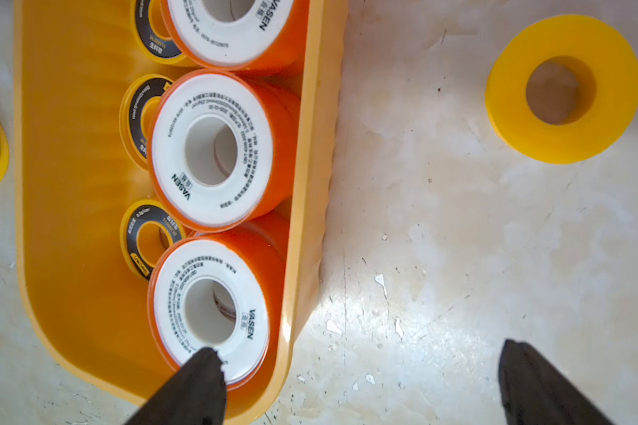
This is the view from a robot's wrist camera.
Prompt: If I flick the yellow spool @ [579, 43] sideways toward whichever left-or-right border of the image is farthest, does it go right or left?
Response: left

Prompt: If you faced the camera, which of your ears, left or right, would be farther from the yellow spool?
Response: right

